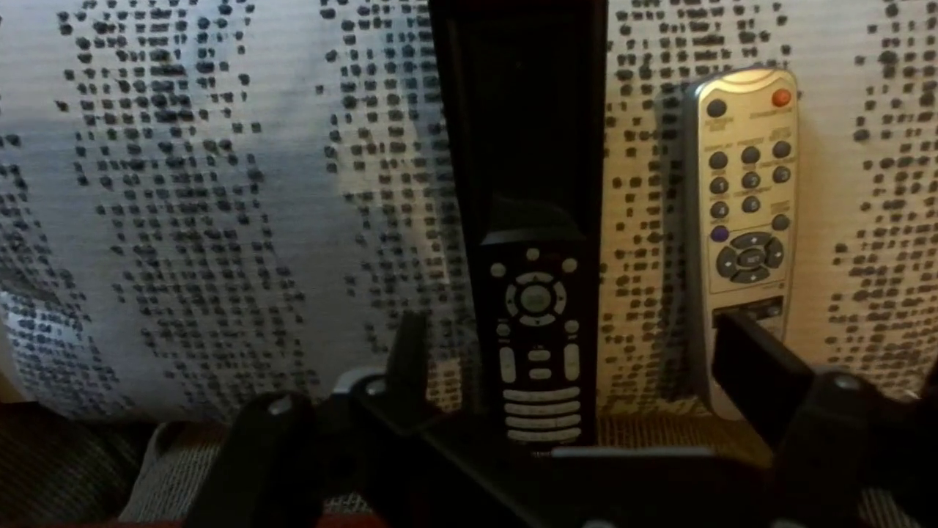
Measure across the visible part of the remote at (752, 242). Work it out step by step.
True size ≈ 4.8 cm
Endpoints: (687, 243), (795, 242)
Size in pixels = √((795 − 687)² + (243 − 242)²) = 108 px
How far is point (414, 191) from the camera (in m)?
0.236
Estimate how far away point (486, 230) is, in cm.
22.2
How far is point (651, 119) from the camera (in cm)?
23.5
